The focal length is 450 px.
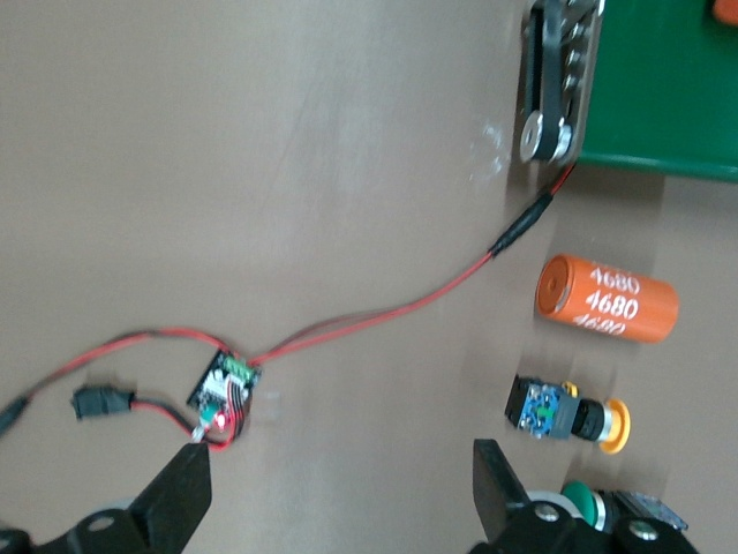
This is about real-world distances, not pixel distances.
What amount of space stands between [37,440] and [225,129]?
261 millimetres

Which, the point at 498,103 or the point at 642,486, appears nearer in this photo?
the point at 498,103

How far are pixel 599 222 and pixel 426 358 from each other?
0.162 meters

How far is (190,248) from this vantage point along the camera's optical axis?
31.5cm

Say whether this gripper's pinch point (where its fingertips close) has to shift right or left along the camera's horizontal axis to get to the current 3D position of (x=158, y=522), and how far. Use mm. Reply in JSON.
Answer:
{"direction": "left", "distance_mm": 45}

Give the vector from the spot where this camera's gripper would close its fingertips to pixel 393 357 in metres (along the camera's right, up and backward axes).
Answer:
(0.026, 0.007, -0.164)

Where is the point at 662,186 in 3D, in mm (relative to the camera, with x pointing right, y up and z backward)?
(214, 71, -328)

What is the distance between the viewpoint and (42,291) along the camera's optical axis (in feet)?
1.024

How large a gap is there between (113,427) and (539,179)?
358mm

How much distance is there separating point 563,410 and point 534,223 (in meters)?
0.134

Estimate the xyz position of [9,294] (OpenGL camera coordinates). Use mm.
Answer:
(-255, -9, -311)

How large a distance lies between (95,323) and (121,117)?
0.479ft

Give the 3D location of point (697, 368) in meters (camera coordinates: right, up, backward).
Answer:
(0.249, -0.066, -0.339)

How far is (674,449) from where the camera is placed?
1.126 feet

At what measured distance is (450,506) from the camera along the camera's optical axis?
33.9 centimetres

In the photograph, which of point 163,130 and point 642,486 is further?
point 642,486

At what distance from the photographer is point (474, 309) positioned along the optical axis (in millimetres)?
328

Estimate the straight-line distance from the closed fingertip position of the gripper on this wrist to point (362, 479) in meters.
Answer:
0.190

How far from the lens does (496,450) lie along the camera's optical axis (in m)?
0.138

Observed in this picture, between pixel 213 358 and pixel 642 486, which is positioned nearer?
pixel 213 358

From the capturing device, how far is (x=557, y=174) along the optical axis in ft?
1.060

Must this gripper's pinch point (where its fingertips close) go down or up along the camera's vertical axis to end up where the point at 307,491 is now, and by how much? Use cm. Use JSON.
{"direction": "down", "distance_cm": 9.4}

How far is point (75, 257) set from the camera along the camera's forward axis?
312 mm

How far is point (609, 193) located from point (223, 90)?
0.940ft

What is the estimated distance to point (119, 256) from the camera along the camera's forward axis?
31.3 cm
